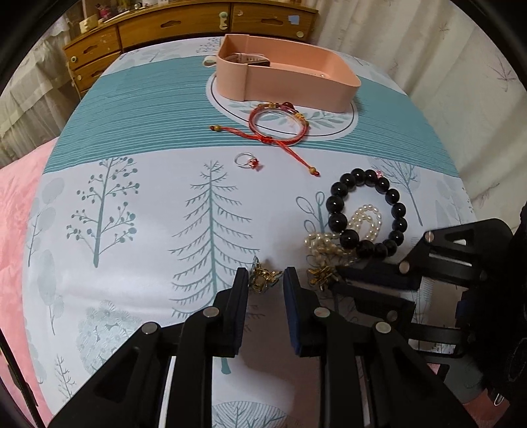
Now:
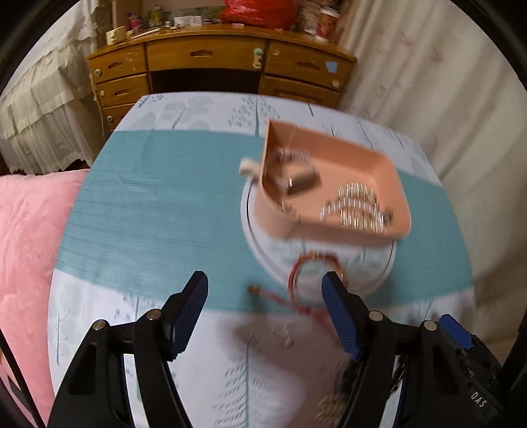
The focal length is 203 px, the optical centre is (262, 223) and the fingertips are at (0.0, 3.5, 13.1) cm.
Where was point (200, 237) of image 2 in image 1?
[169, 108]
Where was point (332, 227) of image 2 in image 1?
[281, 73]
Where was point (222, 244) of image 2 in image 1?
[188, 108]
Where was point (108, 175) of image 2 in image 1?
[95, 99]
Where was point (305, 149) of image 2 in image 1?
[260, 54]
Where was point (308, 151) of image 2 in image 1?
[264, 55]
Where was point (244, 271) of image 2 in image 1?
[207, 119]
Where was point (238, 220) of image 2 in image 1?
[204, 94]
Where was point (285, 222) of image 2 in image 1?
[237, 72]
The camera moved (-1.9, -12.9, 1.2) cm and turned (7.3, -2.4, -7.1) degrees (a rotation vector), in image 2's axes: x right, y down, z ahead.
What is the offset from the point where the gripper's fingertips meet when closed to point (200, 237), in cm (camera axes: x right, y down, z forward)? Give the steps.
Match in image 1: (169, 108)
Lens distortion: too large to triangulate
Estimated depth ≈ 19.0 cm
Right of the camera ≈ -6.0 cm
Down from the camera ≈ 1.4 cm
From the fingertips = (right, down, depth) − fingertips = (-6.0, 1.4, 19.0) − (0.0, 3.5, 13.1) = (-6.0, -2.1, 5.9) cm
Between the fingers? no
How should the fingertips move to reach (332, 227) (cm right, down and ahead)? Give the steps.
Match in image 1: (281, 73)
Lens distortion: too large to triangulate
Estimated depth ≈ 17.0 cm
Right of the camera ≈ 6.1 cm
Down from the camera ≈ 0.4 cm
From the fingertips = (right, down, depth) − fingertips = (6.1, 0.4, 17.0) − (0.0, 3.5, 13.1) = (6.1, -3.1, 3.9) cm
Between the fingers? no
